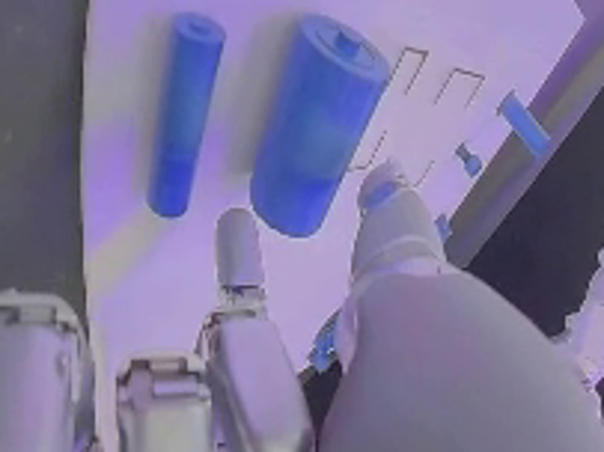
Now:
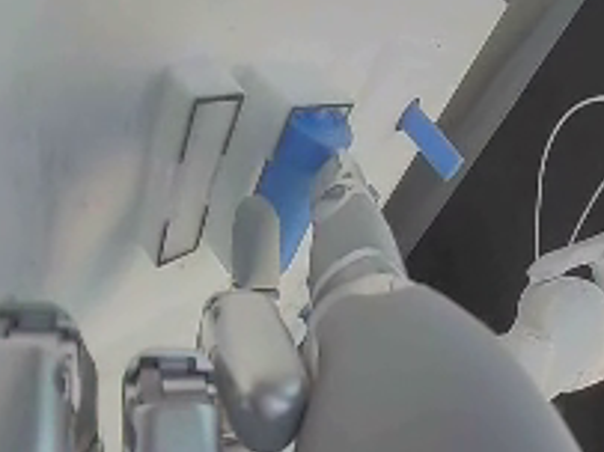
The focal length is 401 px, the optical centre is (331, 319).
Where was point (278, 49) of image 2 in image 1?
[439, 22]
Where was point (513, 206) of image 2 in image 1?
[580, 211]
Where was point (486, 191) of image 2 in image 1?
[555, 195]
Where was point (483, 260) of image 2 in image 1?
[550, 260]
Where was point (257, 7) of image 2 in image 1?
out of view
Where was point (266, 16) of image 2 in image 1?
out of view
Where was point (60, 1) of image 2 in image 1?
out of view
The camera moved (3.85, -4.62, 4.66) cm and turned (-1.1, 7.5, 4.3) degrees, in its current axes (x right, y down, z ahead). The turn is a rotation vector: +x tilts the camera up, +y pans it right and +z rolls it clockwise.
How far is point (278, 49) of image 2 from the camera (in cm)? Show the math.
In image 1: (439, 22)
Lens distortion: too large to triangulate
Depth by eye: about 12.2 cm
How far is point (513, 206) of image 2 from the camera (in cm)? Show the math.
In image 1: (580, 211)
Lens distortion: too large to triangulate
Depth by eye: about 64.6 cm
